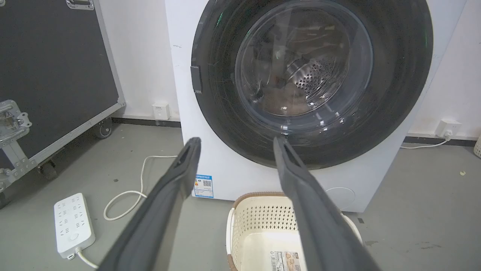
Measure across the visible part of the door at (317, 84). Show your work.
Actual size ≈ 48.8 cm
Edge pixels: (193, 84), (424, 84)
Size in the image = 424 − 193 = 231 px
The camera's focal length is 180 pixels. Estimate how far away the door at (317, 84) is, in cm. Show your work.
Distance = focal length × actual size ÷ size in the image = 180 × 48.8 ÷ 231 = 38.0 cm
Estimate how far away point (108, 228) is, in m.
0.602
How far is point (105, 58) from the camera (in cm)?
97.7
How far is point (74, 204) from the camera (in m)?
0.646
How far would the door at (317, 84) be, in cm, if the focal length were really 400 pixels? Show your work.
Distance = focal length × actual size ÷ size in the image = 400 × 48.8 ÷ 231 = 84.5 cm
